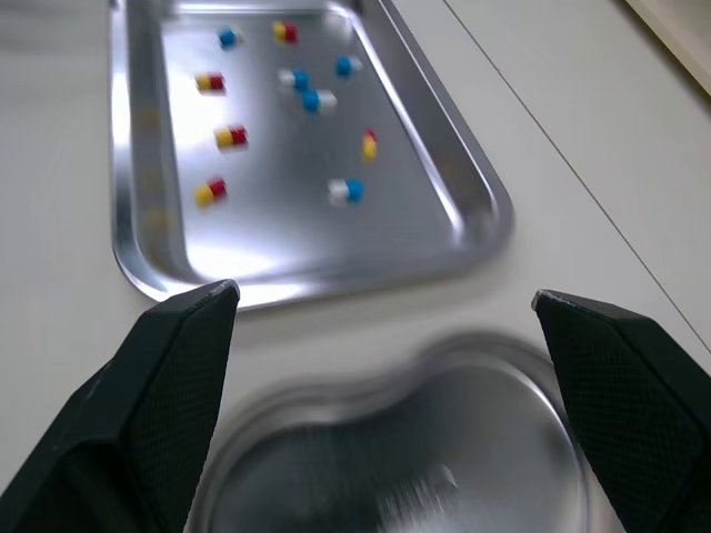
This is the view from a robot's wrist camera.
- What's the camera's distance to the surface at (178, 57)? No need to be exact.
- 12 inches
- Work out how far the surface at (528, 470) is from the camera's viewpoint. No need to be exact.
- 7 inches
- Distance of the surface at (252, 249) from the lens? No need to be exact.
- 9 inches
- How far does the surface at (408, 410) lie from the point of view of this shot? No need to be exact.
- 7 inches
- depth from camera for the surface at (224, 126)
No need to be exact.
- 11 inches
- The surface at (680, 510) and the surface at (577, 123): how much farther off is the second one? No need to be exact.
- 11 inches
